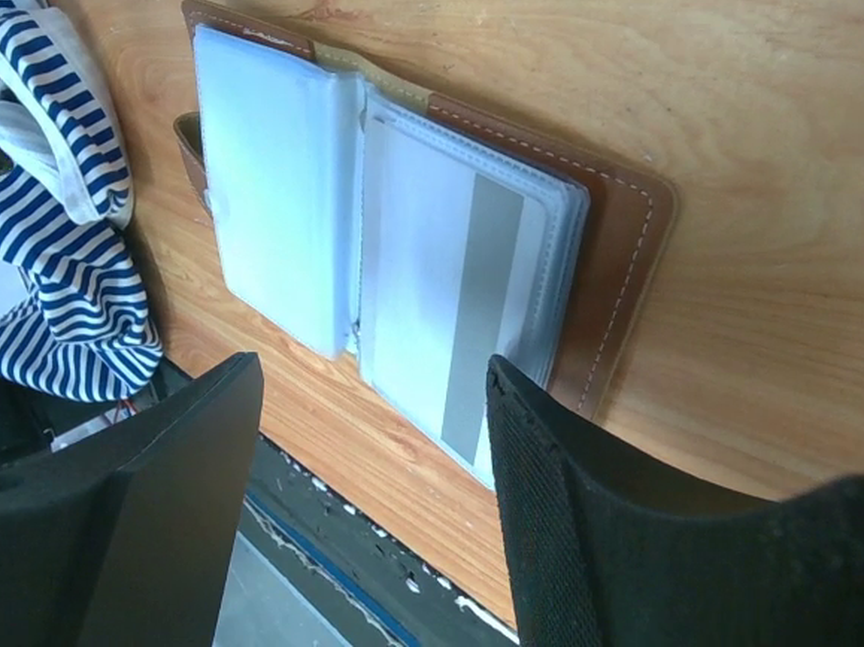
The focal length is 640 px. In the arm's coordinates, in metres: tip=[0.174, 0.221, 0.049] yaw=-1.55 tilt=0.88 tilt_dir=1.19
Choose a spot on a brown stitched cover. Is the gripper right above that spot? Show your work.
Brown stitched cover: at (633, 196)
Where the gripper would land: (442, 328)
Error right in the image ≈ 0.039 m
Error up in the image ≈ 0.047 m
Image right, in the arm's axes = (cos(yaw), sin(yaw)) = (cos(-1.55), sin(-1.55)) = (0.021, -1.000)
Image up, in the arm's axes = (-sin(yaw), cos(yaw)) = (1.000, 0.021)
Move = error right × image right + error up × image up = 0.039 × (0.021, -1.000) + 0.047 × (1.000, 0.021) = (0.048, -0.038) m
New position = tip + move = (0.174, 0.221) + (0.048, -0.038) = (0.222, 0.183) m
Distance to move = √(0.048² + (-0.038)²) = 0.061 m
Lined up (within 0.02 m)? 0.061 ≥ 0.02, so no
